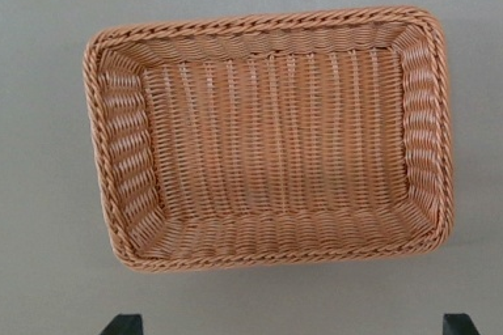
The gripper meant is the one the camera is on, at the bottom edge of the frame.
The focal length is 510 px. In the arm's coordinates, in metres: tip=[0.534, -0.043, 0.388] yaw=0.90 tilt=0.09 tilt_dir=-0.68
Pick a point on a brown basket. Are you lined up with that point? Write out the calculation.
Brown basket: pixel (260, 138)
Going straight down, the gripper lands at: (317, 129)
Error right in the picture ~ -0.061 m
Error up in the picture ~ -0.008 m
Picture right, in the arm's axes = (cos(yaw), sin(yaw)) = (cos(0.90), sin(0.90)) = (0.622, 0.783)
Picture up, in the arm's axes = (-sin(yaw), cos(yaw)) = (-0.783, 0.622)
Move = error right * picture right + error up * picture up = -0.061 * (0.622, 0.783) + (-0.008) * (-0.783, 0.622) = (-0.032, -0.053) m
New position = tip + move = (0.534, -0.043) + (-0.032, -0.053) = (0.502, -0.096) m
Length of the move = sqrt((-0.032)**2 + (-0.053)**2) = 0.062 m
Lined up (within 0.02 m)? 0.062 >= 0.02, so no
